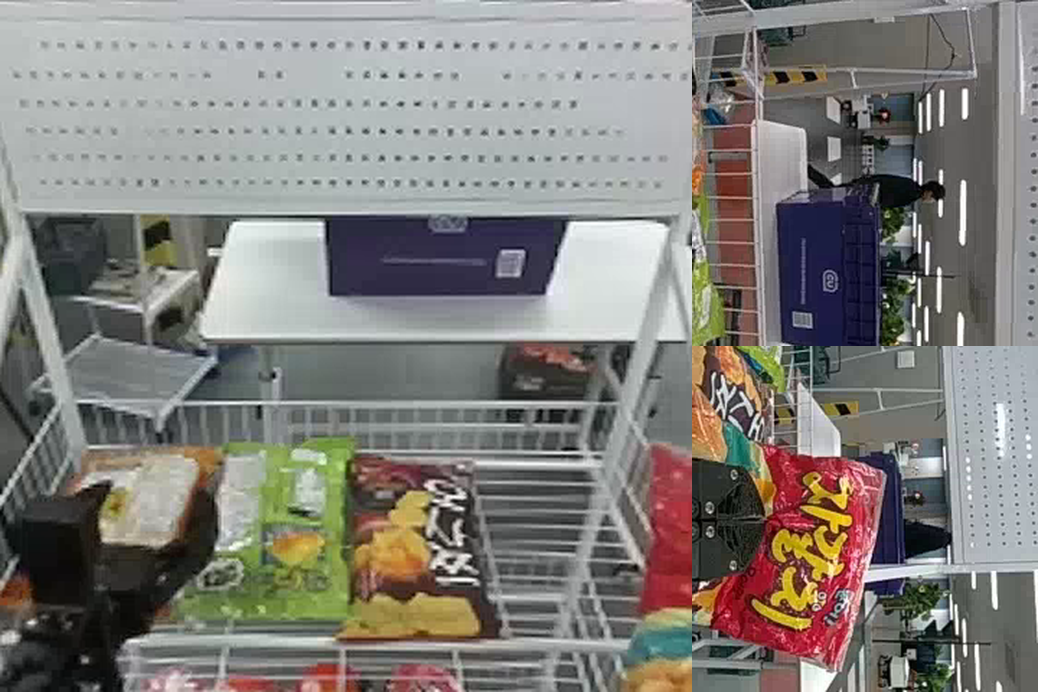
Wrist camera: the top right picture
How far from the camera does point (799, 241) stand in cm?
100.3

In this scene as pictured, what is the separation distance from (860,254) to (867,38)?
1442 mm

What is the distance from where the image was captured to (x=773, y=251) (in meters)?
1.01

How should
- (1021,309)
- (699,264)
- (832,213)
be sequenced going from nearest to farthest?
(699,264) < (1021,309) < (832,213)

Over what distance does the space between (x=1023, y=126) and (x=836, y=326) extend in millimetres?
915

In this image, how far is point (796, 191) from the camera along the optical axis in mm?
1245

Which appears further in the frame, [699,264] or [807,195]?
[807,195]

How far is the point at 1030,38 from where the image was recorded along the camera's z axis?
31.2 centimetres

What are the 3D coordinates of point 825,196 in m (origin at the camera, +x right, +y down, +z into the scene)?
(-0.142, 0.083, 1.086)

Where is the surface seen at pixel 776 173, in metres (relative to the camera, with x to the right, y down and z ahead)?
(-0.300, 0.002, 1.024)

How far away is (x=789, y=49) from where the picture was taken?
1971mm

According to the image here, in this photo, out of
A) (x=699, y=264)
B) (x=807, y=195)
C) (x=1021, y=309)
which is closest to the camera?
(x=699, y=264)

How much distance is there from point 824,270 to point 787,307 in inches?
8.05

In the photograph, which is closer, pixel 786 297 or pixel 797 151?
pixel 786 297

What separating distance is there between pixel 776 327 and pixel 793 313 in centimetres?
8.0

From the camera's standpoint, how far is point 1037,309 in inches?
13.07

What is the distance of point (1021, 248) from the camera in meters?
0.33

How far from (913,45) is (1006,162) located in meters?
1.77

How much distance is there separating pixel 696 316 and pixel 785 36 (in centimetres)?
173.5

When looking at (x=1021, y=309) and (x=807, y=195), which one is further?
(x=807, y=195)

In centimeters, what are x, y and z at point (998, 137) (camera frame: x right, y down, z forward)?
(12.6, -3.4, 32.2)

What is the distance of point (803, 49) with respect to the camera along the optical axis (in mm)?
1964

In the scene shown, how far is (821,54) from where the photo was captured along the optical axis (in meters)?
1.96
